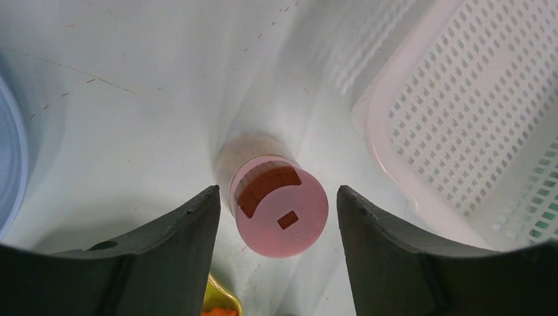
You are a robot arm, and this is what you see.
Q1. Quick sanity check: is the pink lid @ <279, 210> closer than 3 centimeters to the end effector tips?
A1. yes

